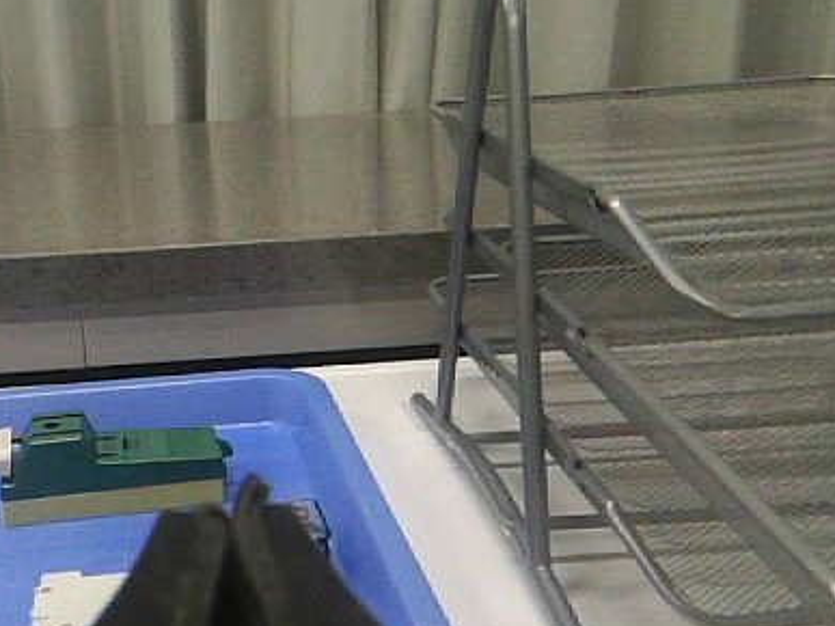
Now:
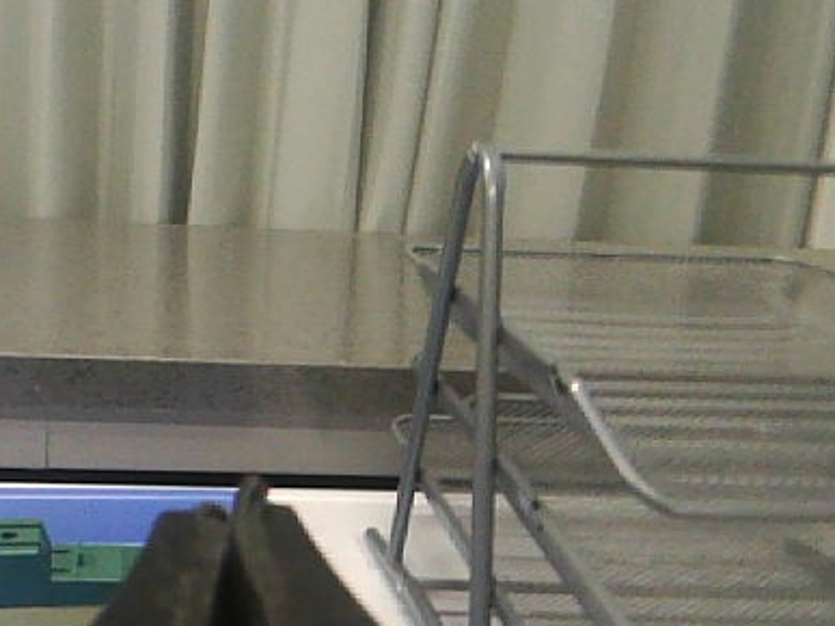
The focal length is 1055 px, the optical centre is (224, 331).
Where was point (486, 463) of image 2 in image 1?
[528, 300]
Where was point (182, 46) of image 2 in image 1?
out of view
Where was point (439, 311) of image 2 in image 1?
[467, 159]
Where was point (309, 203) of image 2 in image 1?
[328, 88]
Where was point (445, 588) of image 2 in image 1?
[498, 441]
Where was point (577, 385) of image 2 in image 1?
[617, 202]
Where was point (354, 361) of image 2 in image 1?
[387, 230]
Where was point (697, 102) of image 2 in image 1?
out of view
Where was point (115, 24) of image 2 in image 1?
out of view
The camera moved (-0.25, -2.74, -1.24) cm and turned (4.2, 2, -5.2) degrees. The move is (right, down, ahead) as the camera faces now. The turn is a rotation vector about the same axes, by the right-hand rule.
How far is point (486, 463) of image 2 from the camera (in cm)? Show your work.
Match in image 1: (528, 300)
Lens distortion: small
With the camera's turn undone = (528, 300) rotated by (-4.2, -2, 5.2) degrees = (487, 403)
Shift in y = 403 - 463 = -60 px
Pixels from centre = 403 - 331 = 72 px
Depth = (focal length * move down - pixels from centre * move ahead) / shift = (1055 * (-2.74) - 72 * (-1.24)) / (-60) = (-2890.7 - (-89.28)) / (-60) = -2801.42 / (-60) = 46.7 cm
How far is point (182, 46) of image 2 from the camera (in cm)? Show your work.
Match in image 1: out of view, so can't triangulate
Depth by eye: about 118.8 cm
